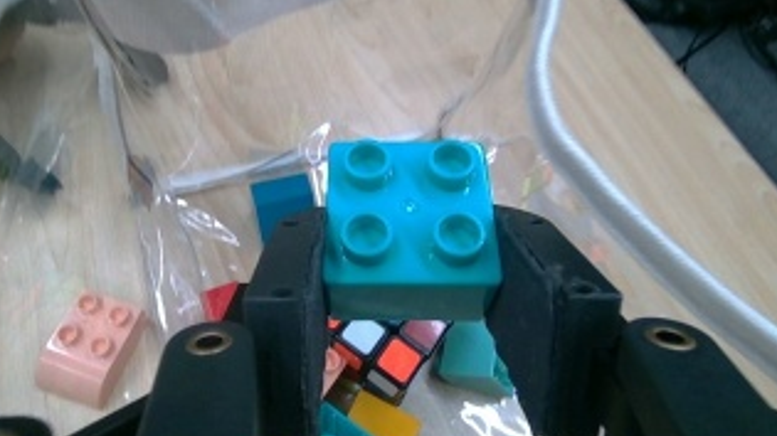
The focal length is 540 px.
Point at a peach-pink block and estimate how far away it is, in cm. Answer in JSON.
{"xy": [87, 353], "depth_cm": 24.5}
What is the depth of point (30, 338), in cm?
26.2
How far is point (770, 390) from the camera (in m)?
0.314
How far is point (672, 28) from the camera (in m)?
1.498
